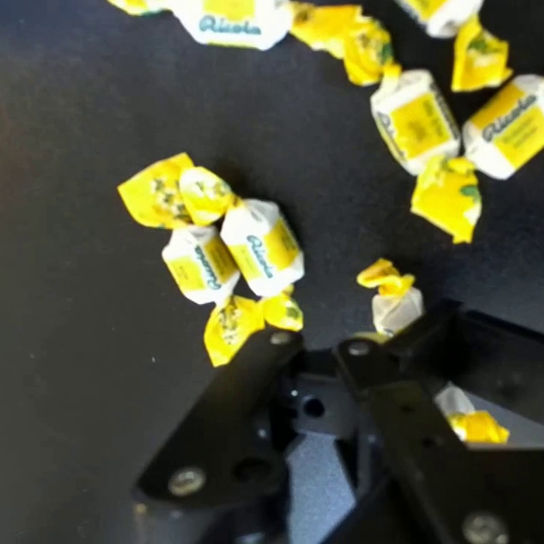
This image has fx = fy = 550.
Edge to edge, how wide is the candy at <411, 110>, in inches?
0.6
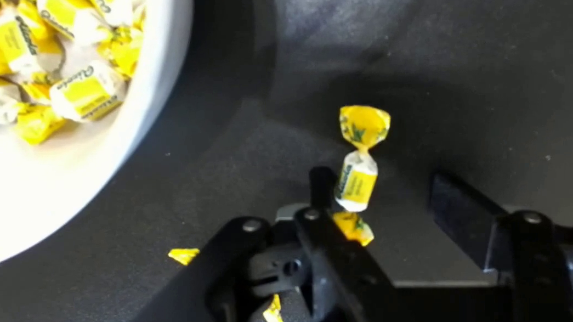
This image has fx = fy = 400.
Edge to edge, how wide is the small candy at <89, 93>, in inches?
0.7
